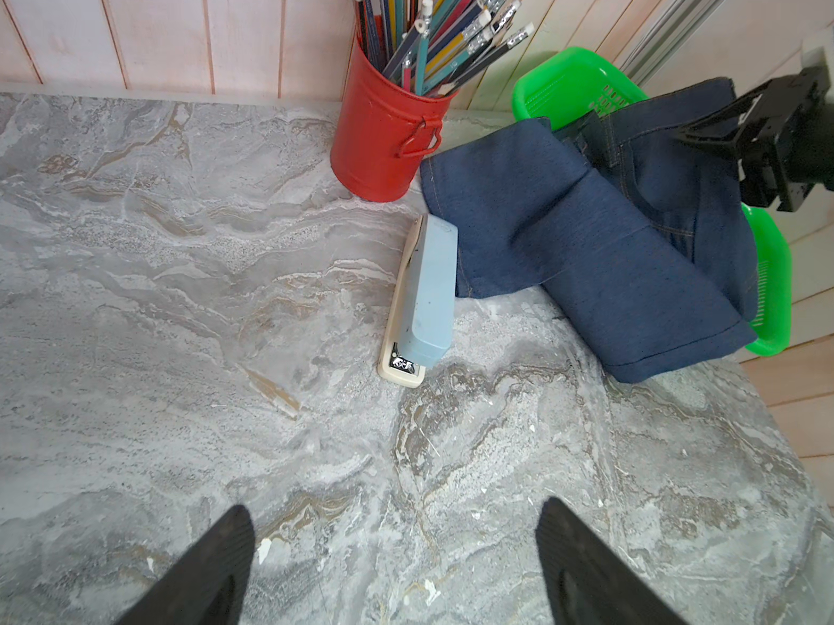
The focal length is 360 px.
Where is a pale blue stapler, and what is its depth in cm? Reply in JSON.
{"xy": [420, 301], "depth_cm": 26.5}
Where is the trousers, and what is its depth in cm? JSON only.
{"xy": [586, 251], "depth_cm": 32.3}
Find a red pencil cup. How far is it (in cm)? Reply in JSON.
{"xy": [382, 130], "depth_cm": 29.2}
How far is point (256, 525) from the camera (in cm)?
22.9
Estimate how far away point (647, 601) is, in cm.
6.1
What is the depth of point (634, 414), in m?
0.375
